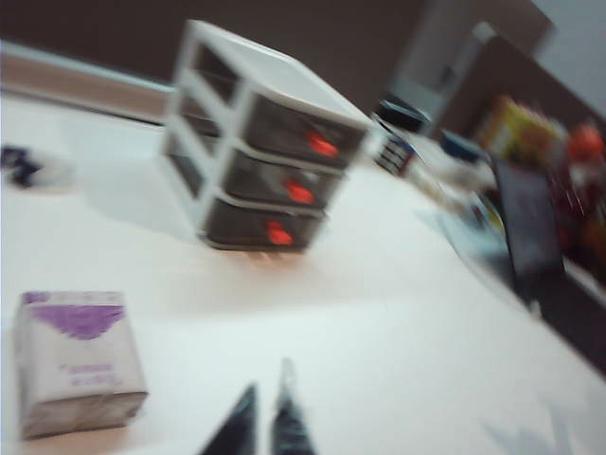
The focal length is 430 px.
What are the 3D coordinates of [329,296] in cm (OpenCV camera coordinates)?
(1.9, 6.8, 43.5)

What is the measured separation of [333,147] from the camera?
1.344 feet

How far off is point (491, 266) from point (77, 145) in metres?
0.654

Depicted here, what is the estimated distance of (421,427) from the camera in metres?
0.348

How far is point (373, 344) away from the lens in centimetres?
40.6

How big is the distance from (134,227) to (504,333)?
1.537 feet

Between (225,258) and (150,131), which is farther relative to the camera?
(150,131)

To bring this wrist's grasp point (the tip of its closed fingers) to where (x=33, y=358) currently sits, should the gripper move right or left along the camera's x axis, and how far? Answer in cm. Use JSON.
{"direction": "left", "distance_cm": 12.5}

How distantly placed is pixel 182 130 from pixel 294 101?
0.146 metres

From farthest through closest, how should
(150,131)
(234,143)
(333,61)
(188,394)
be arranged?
(333,61), (150,131), (234,143), (188,394)

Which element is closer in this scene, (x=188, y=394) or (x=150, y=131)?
(x=188, y=394)

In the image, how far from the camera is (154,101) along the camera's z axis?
2.073ft

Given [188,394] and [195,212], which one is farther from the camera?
[195,212]

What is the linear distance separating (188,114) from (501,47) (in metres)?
0.914

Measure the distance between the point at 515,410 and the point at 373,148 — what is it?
2.378 ft

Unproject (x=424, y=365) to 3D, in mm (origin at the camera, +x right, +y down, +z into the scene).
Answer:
(110, 133, 419)

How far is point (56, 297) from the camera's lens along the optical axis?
9.61 inches

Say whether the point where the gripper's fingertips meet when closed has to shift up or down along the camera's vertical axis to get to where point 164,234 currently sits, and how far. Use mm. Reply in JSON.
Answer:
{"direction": "up", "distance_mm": 33}

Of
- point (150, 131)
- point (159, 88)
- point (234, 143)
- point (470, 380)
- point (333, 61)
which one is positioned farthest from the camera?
point (333, 61)

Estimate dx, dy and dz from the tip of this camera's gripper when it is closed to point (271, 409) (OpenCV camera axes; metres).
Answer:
(-0.018, 0.084, 0.196)

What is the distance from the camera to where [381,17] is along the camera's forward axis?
0.793 metres

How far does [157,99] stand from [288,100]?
0.370 m

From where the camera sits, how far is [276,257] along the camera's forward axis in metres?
0.446

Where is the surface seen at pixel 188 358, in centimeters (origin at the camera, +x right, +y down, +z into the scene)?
(-8.2, 8.8, 29.0)

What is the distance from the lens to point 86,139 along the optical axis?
0.457m

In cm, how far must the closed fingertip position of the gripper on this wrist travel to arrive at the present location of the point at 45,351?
17.2

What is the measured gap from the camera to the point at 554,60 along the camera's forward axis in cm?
162.5
